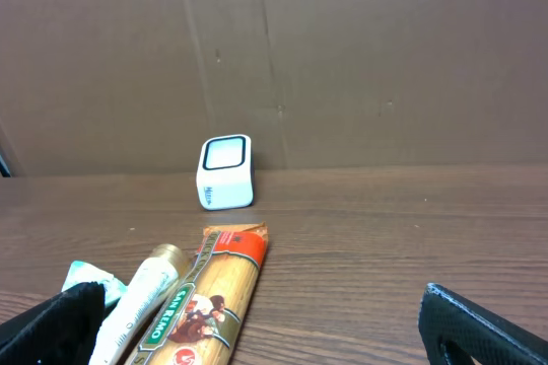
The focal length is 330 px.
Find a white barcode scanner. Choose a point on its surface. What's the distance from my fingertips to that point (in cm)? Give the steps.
Where the fingertips would meet: at (258, 302), depth: about 9.5 cm
White barcode scanner: at (224, 172), depth: about 53.2 cm
Forward = object depth - fingertip depth = 53.2 - 9.5 = 43.7 cm
Right of the fingertips: about -5.5 cm
Down from the fingertips: about -4.8 cm
Distance = sqrt(forward^2 + right^2 + down^2) = sqrt(43.7^2 + (-5.5)^2 + (-4.8)^2) = 44.3 cm
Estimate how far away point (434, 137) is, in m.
0.557
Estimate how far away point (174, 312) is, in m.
0.305
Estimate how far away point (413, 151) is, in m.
0.579
